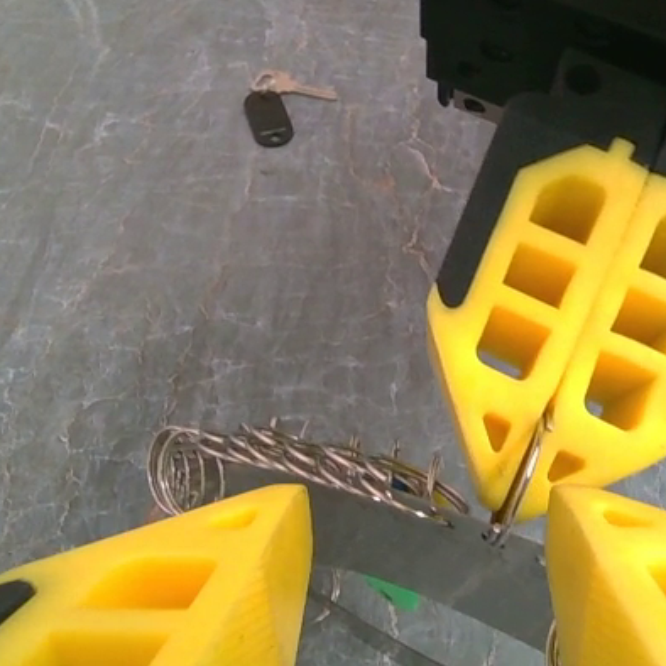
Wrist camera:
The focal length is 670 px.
- Looking at the image, does the dark-headed key at pixel (271,119) sit to the right of the end effector?
A: No B: Yes
- A
- Break down the path from the hand to the flat grey plate at pixel (403,546) into its three gripper-frame parts.
A: 0.5 centimeters left, then 3.4 centimeters down, then 2.5 centimeters forward B: 0.5 centimeters left, then 3.4 centimeters up, then 2.5 centimeters forward
- A
- How far away from the viewer does the dark-headed key at pixel (271,119) sit?
A: 38.1 centimeters B: 79.4 centimeters
- A
